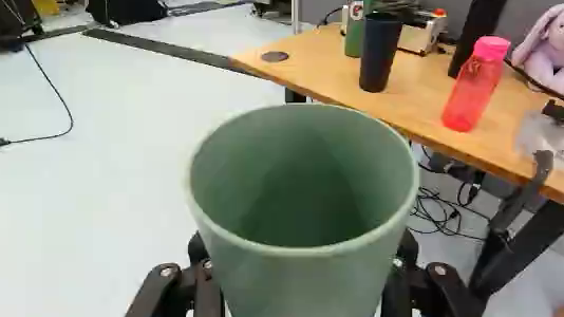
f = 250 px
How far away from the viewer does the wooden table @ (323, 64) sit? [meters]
0.762 meters
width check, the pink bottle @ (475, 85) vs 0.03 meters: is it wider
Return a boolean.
True
